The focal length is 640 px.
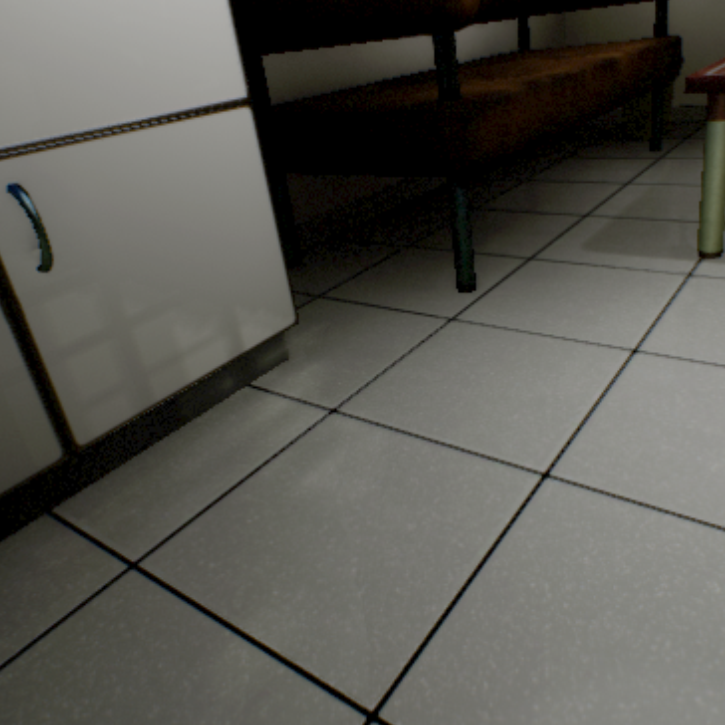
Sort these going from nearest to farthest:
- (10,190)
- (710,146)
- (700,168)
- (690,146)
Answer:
(10,190) → (710,146) → (700,168) → (690,146)

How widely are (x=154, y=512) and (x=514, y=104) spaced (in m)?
1.38

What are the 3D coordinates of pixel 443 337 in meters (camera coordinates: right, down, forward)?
(0.22, -0.07, 1.65)

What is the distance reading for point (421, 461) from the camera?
1.21 metres

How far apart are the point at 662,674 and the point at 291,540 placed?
0.58 m

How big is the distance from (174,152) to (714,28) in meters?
3.57

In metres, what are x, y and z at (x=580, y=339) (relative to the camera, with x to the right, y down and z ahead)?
(0.54, -0.06, 1.53)

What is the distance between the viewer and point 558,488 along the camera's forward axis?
1080mm

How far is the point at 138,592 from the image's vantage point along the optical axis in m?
1.05

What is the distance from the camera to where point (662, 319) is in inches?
61.0

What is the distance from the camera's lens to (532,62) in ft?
8.20

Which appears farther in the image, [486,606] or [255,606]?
[255,606]

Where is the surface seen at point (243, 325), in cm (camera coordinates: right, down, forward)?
(-26, -9, 148)

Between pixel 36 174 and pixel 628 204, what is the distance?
6.97 feet

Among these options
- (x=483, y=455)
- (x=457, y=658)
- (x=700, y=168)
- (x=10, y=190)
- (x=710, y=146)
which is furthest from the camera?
(x=700, y=168)

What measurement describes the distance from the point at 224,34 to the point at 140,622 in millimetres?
1091

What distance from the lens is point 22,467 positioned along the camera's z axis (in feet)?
3.83

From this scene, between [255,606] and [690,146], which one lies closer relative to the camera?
[255,606]

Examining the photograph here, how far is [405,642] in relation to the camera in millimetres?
876

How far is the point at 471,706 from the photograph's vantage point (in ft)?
2.57

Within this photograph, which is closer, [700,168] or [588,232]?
[588,232]

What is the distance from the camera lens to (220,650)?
922mm

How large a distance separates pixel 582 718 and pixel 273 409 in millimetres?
908
